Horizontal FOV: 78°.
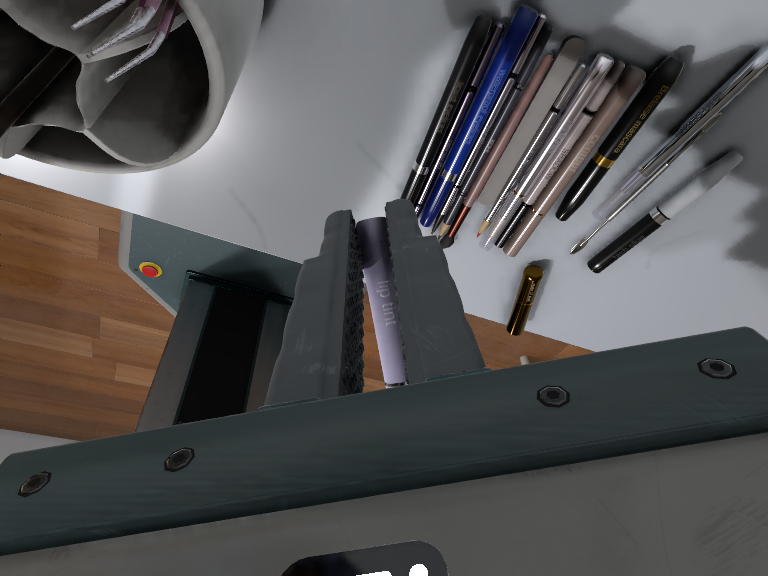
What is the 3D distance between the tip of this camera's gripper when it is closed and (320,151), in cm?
11.1

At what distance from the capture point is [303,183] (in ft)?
1.020

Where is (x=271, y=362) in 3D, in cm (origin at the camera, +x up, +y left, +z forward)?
(-15.9, 24.1, 102.0)

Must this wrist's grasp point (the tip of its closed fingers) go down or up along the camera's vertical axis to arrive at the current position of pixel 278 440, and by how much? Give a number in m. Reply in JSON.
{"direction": "down", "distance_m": 0.048}

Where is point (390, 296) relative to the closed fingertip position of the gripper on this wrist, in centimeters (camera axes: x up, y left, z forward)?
(-2.8, -0.7, -0.9)

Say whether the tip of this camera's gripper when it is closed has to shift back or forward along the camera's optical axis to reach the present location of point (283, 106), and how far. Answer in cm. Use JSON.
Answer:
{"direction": "forward", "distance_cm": 6.5}

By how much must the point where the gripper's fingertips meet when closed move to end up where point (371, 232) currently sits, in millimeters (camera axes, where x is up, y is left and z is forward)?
(-2, 1, -9)

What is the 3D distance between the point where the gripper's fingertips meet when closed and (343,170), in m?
0.111

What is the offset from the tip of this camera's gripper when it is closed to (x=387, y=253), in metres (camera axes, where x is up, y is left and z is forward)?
(-0.010, -0.006, -0.008)

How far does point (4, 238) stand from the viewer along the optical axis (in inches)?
52.74

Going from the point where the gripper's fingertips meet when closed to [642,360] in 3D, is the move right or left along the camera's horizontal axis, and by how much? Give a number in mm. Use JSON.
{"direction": "right", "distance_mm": 45}

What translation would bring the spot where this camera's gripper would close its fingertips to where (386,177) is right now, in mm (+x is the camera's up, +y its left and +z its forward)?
(47, -6, 101)

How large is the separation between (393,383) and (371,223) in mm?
67

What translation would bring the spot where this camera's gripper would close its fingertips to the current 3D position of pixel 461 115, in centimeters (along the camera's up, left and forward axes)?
(7.3, -4.8, 6.3)

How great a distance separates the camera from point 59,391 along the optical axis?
77.32 inches

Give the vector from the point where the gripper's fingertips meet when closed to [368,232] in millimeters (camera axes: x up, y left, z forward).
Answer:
(-2, 2, -9)

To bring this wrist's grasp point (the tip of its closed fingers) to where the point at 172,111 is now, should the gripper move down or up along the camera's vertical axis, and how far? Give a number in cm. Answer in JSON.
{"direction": "up", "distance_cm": 4.7}

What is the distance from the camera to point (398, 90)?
265 millimetres
